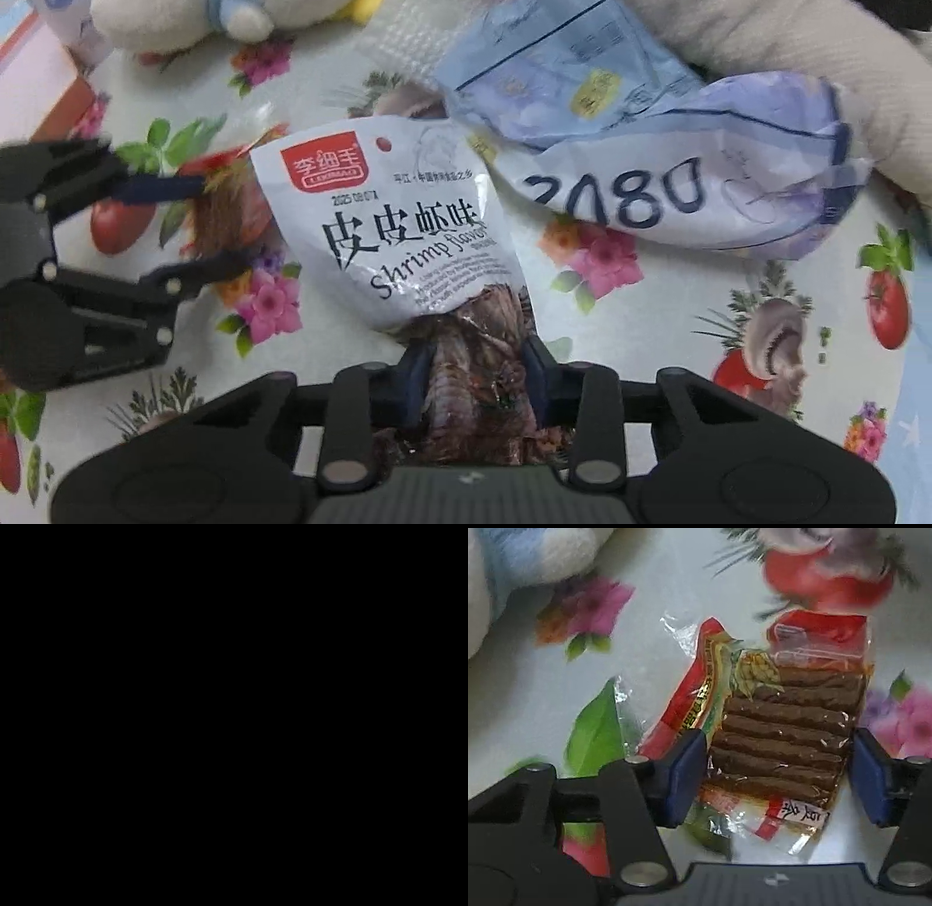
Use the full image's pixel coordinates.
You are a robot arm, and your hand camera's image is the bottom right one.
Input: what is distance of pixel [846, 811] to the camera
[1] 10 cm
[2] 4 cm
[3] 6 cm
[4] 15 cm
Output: 4
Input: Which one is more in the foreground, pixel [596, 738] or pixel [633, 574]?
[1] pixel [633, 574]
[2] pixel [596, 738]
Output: 2
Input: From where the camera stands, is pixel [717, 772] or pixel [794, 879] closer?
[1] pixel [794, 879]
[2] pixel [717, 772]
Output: 1
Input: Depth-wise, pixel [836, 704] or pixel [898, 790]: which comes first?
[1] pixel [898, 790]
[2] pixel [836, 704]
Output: 1
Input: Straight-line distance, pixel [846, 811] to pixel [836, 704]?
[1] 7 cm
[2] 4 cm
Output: 2
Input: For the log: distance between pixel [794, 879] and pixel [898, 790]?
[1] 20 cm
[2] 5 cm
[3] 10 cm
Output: 2
